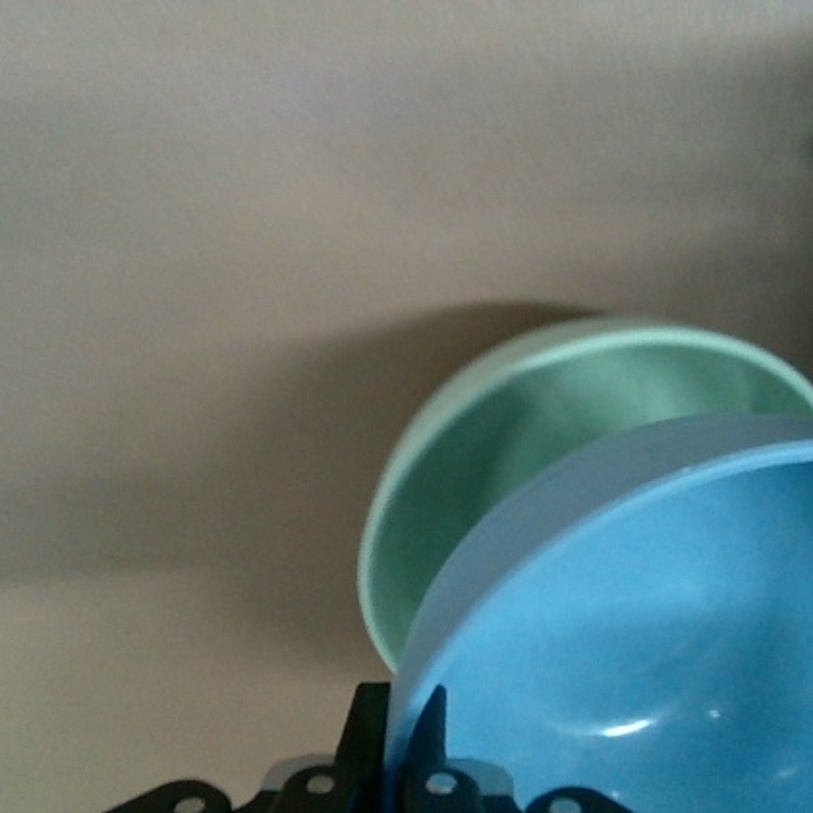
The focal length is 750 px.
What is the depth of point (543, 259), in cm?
20.7
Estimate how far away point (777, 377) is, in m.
0.192
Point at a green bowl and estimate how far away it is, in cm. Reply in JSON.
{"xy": [499, 454], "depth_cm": 22.8}
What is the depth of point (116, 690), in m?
0.267
